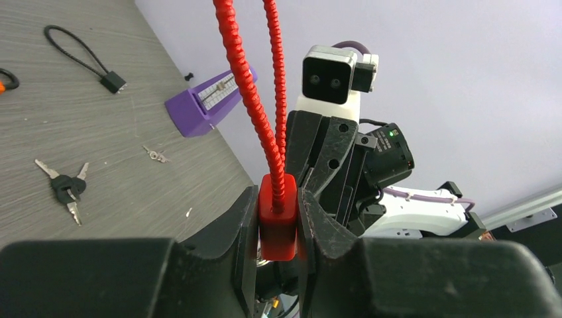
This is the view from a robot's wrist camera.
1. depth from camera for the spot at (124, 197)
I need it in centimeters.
43.1 cm
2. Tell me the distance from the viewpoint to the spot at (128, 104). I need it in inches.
21.3 in
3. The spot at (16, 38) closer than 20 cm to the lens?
No
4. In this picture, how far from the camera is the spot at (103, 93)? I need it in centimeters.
50.3 cm
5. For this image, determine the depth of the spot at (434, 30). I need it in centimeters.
65.8 cm
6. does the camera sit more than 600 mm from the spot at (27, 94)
No
